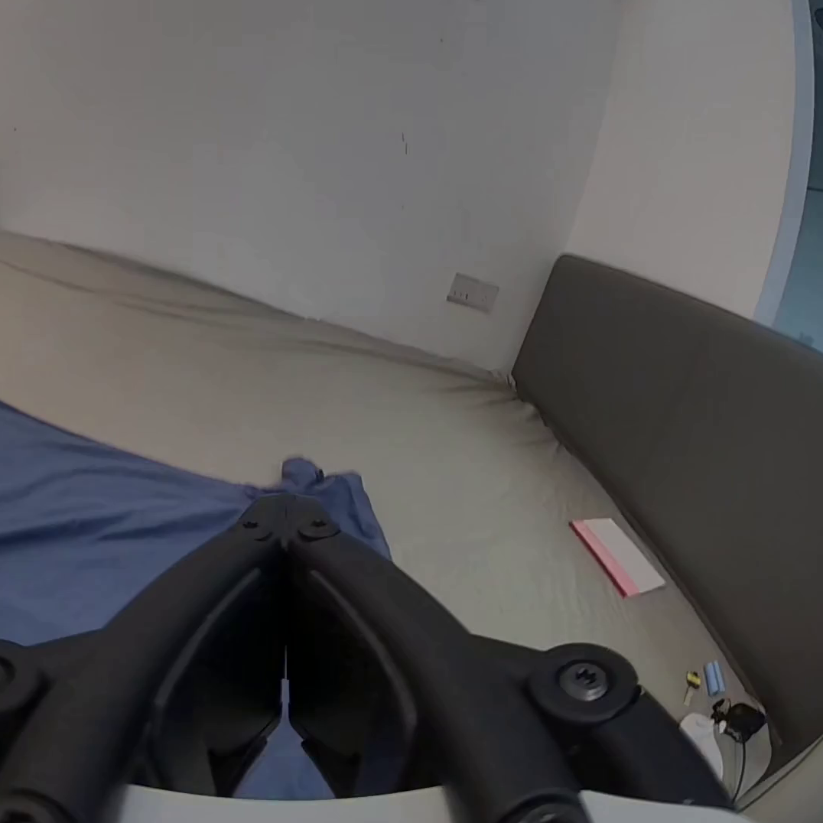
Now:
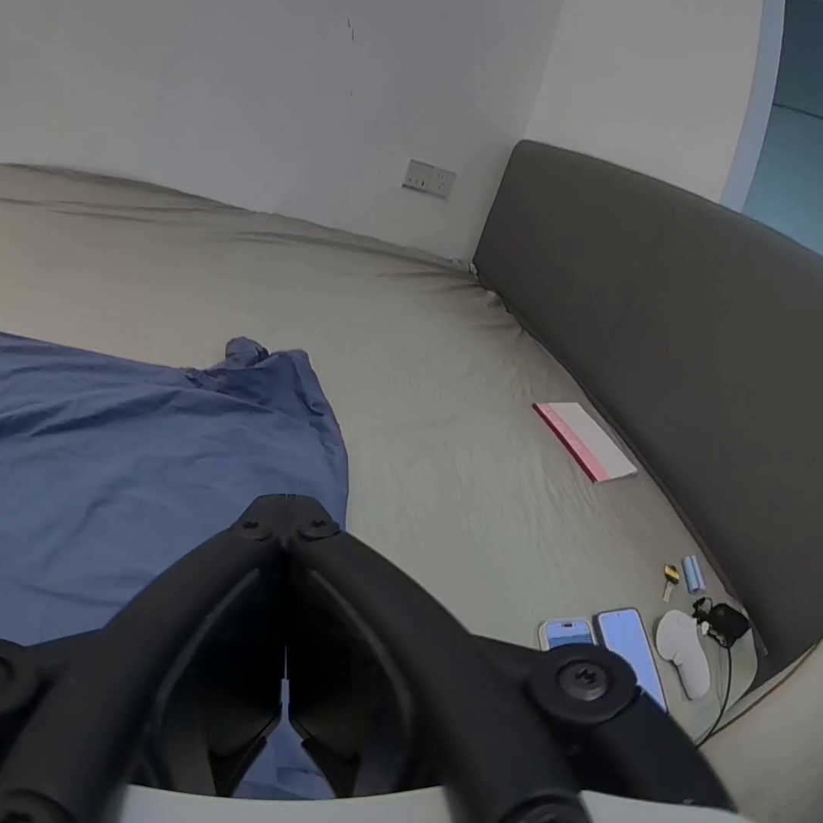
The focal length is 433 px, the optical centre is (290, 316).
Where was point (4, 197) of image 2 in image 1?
[61, 280]
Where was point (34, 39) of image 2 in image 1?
[100, 125]
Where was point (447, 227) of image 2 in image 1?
[489, 339]
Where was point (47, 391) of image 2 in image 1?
[109, 496]
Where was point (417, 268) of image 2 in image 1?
[458, 381]
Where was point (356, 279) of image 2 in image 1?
[401, 394]
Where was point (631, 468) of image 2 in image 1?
[660, 581]
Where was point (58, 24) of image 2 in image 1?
[124, 113]
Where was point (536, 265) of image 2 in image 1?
[575, 380]
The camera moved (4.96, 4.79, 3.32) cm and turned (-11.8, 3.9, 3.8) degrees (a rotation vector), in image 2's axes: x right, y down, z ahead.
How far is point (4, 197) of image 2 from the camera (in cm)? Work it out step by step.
Match in image 1: (61, 280)
Lens distortion: too large to triangulate
Depth ≈ 98.6 cm
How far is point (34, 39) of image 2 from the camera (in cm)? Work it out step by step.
Match in image 1: (100, 125)
Lens distortion: too large to triangulate
Depth ≈ 106.1 cm
